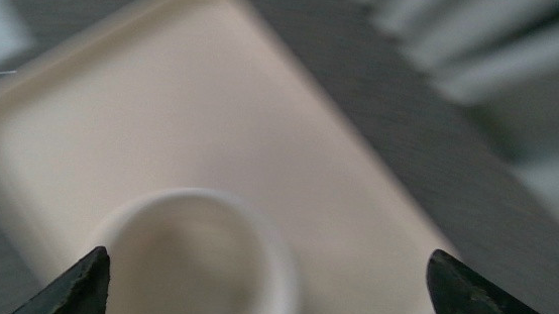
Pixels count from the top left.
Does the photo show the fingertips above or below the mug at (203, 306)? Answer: Above
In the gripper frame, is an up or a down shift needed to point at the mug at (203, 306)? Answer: Down
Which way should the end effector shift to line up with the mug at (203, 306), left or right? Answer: Left
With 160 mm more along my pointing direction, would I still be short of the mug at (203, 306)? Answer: No
